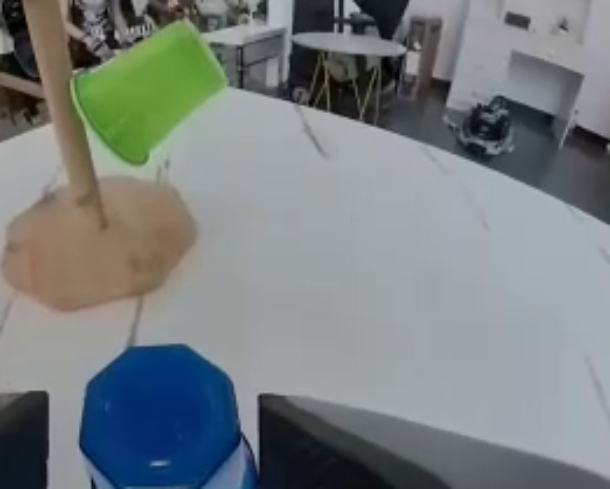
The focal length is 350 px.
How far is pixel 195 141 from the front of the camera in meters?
0.399

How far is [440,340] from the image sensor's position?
0.237m

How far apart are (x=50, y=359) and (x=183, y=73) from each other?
0.604ft

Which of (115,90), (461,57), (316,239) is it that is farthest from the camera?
(461,57)

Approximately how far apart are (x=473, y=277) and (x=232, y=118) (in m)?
0.346

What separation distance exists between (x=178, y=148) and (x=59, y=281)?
0.766 ft

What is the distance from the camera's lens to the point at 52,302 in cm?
18.6

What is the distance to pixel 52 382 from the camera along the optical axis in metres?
0.155

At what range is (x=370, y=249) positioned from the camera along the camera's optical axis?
29.4 centimetres

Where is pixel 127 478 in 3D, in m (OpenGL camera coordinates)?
(-0.042, -0.065, -0.078)

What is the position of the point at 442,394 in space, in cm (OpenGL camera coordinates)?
(8.2, -8.3, -20.8)

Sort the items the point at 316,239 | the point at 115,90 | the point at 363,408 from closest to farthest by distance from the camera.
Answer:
the point at 115,90, the point at 363,408, the point at 316,239

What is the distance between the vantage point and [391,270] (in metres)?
0.279

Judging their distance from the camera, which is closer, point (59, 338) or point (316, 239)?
point (59, 338)

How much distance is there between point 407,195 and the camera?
36.4 centimetres

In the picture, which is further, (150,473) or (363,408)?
(363,408)

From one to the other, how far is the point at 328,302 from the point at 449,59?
12.054ft

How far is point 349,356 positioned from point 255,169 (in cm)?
21.7

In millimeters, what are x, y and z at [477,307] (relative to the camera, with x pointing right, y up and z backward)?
(125, -44, -265)

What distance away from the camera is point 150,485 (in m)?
0.081

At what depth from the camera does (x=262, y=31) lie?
8.456ft

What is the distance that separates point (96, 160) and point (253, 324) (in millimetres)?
273

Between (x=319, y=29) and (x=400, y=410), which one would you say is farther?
(x=319, y=29)
